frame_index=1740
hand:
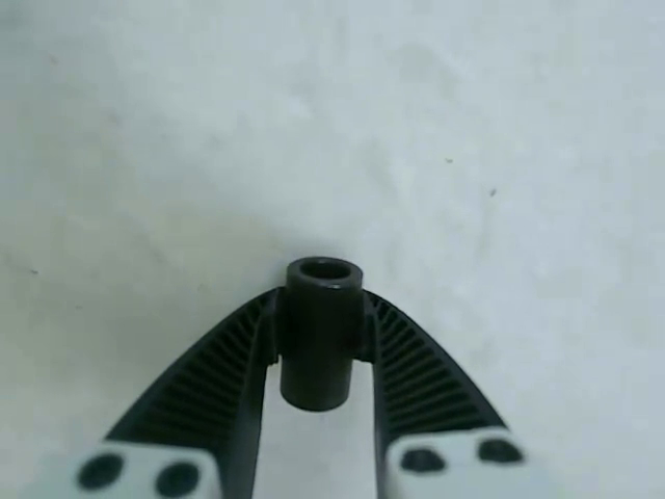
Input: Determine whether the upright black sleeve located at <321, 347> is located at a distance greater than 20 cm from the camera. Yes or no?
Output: No
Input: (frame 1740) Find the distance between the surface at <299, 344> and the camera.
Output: 11.9 cm
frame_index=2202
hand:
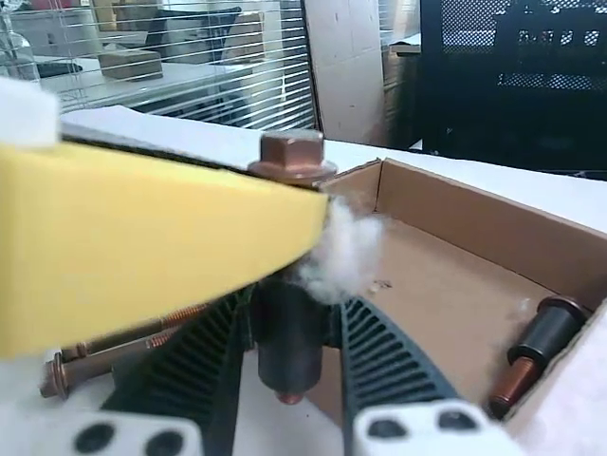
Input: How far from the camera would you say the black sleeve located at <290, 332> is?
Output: 11.1 cm
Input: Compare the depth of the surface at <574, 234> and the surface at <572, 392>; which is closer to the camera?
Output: The surface at <572, 392>
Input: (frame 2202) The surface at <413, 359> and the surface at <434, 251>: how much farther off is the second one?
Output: 18.2 cm
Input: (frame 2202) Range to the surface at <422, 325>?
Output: 21.9 cm
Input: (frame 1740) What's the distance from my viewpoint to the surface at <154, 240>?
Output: 12.6 cm
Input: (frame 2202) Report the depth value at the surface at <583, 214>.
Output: 31.5 cm
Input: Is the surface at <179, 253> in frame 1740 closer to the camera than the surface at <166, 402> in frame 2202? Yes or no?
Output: No
